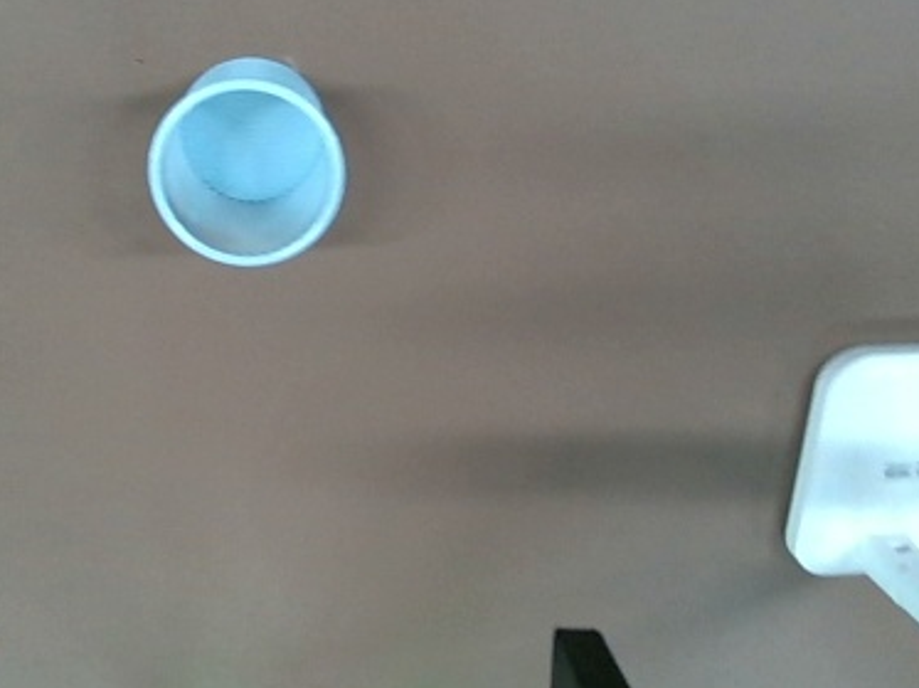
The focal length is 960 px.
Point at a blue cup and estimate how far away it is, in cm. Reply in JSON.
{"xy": [247, 161], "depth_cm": 54.0}
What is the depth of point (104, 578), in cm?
64.3
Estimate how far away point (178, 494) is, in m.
0.62
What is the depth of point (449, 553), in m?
0.65
